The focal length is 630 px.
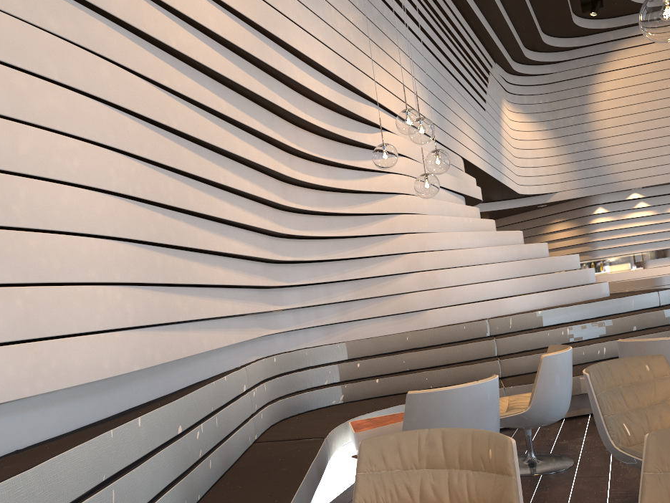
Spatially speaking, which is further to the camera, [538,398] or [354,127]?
[354,127]

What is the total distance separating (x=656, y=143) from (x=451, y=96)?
6.60 metres

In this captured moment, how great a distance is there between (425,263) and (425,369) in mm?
992

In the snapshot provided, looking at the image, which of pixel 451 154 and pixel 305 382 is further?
pixel 451 154

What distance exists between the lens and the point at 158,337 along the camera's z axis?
280 cm

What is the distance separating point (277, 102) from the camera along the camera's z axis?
408cm

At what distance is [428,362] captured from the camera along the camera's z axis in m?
5.65

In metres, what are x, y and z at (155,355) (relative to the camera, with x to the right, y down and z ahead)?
(-0.79, 0.45, 2.74)

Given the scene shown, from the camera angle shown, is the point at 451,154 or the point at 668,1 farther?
the point at 451,154

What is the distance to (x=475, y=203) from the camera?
8.72 m

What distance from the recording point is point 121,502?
217cm

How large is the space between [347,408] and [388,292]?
3.73 ft

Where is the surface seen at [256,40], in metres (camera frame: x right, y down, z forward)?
(-0.45, -1.20, 3.79)

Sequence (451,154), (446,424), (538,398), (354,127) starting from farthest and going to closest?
(451,154)
(354,127)
(538,398)
(446,424)

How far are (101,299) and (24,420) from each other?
1.71 ft

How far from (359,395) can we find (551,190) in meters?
8.96

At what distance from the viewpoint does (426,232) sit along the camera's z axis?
609 cm

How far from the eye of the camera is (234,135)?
12.1 ft

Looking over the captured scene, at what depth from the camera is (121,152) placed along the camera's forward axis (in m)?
2.68

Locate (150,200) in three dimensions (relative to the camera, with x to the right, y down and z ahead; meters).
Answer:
(-0.81, -0.22, 2.81)

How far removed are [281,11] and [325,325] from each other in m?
2.59

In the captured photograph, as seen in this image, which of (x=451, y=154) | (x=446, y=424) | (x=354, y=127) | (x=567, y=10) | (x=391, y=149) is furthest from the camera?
(x=567, y=10)

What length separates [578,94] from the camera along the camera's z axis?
42.8 feet
